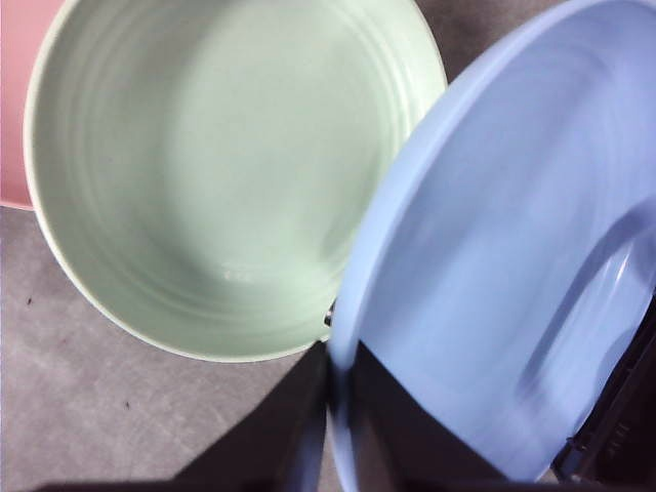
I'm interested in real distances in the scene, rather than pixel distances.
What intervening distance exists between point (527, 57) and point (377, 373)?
9.0cm

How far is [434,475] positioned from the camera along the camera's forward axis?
2.62 inches

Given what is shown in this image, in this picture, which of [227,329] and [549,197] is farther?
[227,329]

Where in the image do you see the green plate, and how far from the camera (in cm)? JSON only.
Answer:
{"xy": [227, 165], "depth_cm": 22.6}

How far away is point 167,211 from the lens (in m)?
0.216

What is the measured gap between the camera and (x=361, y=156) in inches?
9.92

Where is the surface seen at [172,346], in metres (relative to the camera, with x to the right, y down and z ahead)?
(-0.074, 0.046, 0.210)

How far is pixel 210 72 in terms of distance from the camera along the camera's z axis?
21.7cm

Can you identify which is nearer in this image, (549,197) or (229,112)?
(549,197)

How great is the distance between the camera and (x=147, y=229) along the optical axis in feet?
0.688

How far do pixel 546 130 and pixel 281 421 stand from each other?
0.396ft

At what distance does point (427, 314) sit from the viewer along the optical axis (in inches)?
6.09

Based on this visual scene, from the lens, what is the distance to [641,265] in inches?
8.32

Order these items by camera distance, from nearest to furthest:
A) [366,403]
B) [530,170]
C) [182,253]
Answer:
[366,403] → [530,170] → [182,253]

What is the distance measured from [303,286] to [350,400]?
15.2 centimetres

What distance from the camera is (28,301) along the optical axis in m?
0.341

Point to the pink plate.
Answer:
(21,92)

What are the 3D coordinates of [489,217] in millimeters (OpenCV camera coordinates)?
(50, -9, 152)

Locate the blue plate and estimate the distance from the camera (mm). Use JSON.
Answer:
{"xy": [492, 267], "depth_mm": 165}

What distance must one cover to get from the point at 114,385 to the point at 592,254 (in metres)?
0.299
